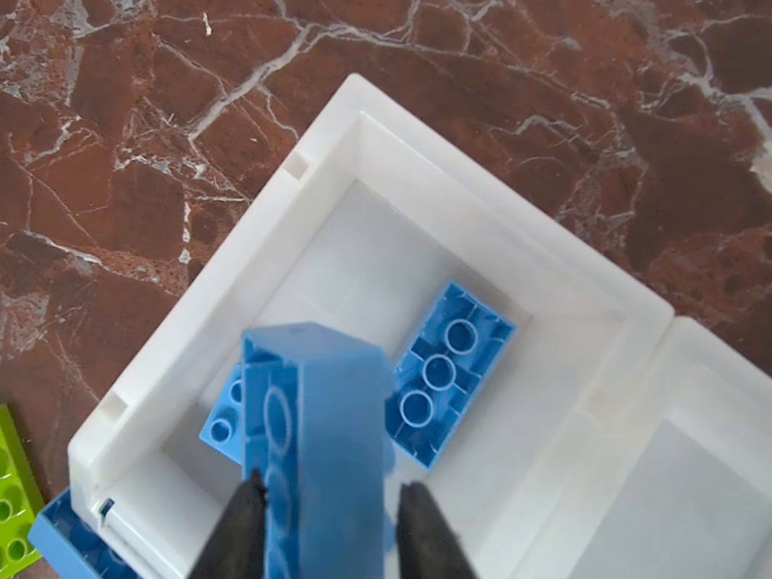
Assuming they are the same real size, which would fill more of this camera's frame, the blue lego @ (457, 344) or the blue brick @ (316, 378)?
the blue brick
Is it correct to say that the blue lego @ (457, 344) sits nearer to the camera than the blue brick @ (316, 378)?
no
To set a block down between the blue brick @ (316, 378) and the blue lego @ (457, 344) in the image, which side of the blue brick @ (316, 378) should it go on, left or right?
right
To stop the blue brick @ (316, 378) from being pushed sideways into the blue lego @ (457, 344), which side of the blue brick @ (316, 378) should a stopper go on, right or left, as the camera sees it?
right
